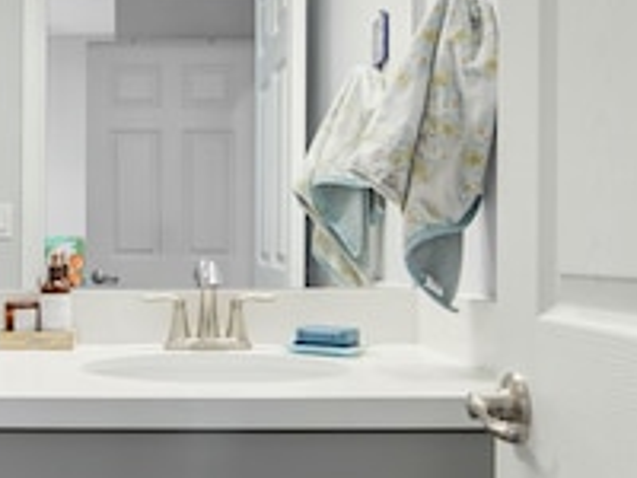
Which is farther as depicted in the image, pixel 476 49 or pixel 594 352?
pixel 476 49

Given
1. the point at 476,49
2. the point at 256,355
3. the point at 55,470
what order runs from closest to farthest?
the point at 55,470, the point at 476,49, the point at 256,355

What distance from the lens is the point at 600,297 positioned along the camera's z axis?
2.78 ft

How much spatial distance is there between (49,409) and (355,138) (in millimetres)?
706

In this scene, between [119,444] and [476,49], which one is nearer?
[119,444]

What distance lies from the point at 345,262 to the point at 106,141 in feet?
1.62

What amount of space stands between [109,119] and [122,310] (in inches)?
14.1

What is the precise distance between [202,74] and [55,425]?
0.89 meters

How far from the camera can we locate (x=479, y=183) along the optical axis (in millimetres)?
1500

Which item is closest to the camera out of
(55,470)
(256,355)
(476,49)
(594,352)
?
(594,352)

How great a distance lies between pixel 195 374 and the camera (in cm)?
168

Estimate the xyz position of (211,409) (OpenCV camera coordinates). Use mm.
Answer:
(-131, 205, 1213)

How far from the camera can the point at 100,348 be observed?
1796mm

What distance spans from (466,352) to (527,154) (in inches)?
28.5

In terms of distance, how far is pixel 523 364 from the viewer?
970mm

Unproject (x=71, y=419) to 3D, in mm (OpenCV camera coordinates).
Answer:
(-298, 217, 1190)

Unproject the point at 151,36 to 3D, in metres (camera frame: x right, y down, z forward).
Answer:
(-0.32, -0.38, 1.89)

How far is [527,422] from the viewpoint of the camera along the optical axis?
954 mm

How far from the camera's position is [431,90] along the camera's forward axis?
148cm

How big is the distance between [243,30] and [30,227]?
541 millimetres

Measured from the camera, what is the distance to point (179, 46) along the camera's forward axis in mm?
1899

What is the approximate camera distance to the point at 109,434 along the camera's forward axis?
1.23 meters

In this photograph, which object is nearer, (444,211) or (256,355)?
(444,211)
